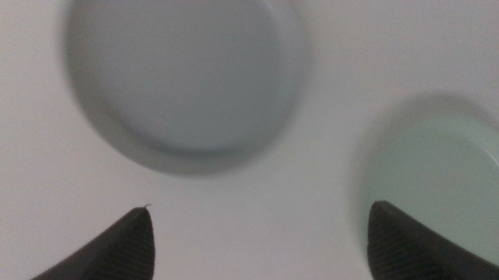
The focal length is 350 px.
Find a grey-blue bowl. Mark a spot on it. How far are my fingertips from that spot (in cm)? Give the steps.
Where the fingertips would meet: at (264, 226), depth: about 11.9 cm
Grey-blue bowl: at (183, 74), depth: about 28.7 cm
Forward = object depth - fingertip depth = 28.7 - 11.9 = 16.8 cm
Right of the fingertips: about -6.0 cm
Down from the fingertips: about -8.4 cm
Total distance = sqrt(forward^2 + right^2 + down^2) = sqrt(16.8^2 + (-6.0)^2 + (-8.4)^2) = 19.7 cm
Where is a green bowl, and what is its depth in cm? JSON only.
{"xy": [437, 179], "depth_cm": 32.7}
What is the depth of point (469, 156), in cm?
33.4
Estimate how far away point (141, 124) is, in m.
0.280
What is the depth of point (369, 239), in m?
0.118
